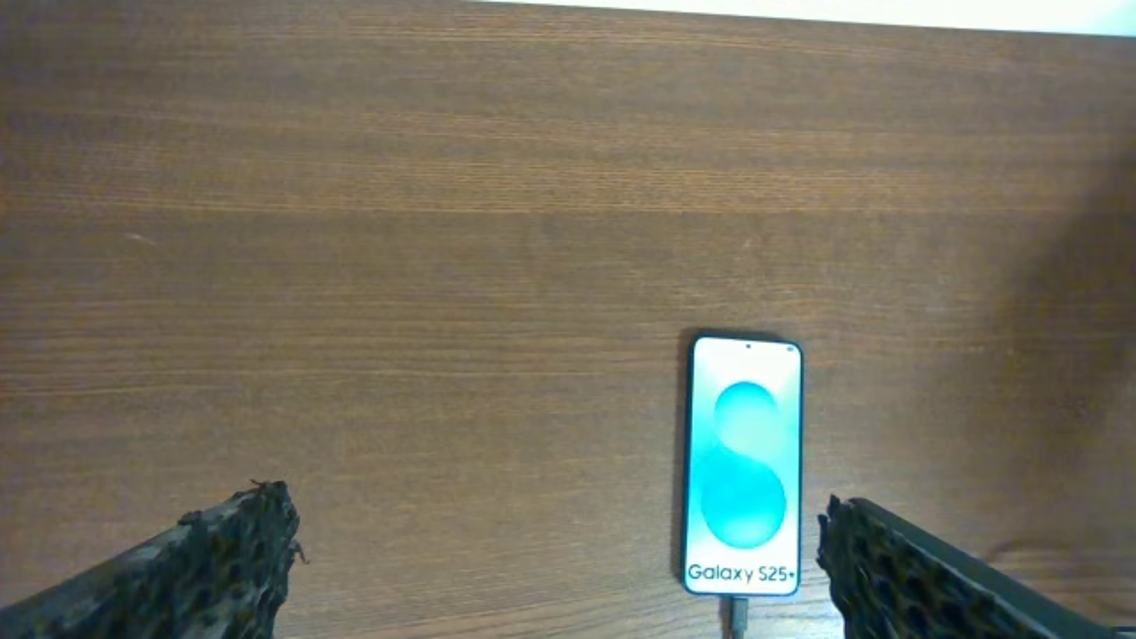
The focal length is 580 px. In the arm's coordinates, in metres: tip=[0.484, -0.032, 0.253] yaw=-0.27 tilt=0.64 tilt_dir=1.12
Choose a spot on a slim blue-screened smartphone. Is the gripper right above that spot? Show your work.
Slim blue-screened smartphone: pixel (748, 370)
Spot straight below the gripper: (509, 449)
Offset right in the picture ≈ 0.151 m
Offset up in the picture ≈ 0.050 m
Picture right, in the arm's axes = (cos(yaw), sin(yaw)) = (cos(-0.27), sin(-0.27)) = (0.964, -0.267)
Picture up, in the arm's axes = (-sin(yaw), cos(yaw)) = (0.267, 0.964)
Move = offset right · picture right + offset up · picture up = 0.151 · (0.964, -0.267) + 0.050 · (0.267, 0.964) = (0.159, 0.008) m
Target = tip + move = (0.484, -0.032) + (0.159, 0.008) = (0.643, -0.024) m
Distance to move = √(0.159² + 0.008²) = 0.159 m
Lined up (within 0.02 m)? 0.159 ≥ 0.02, so no
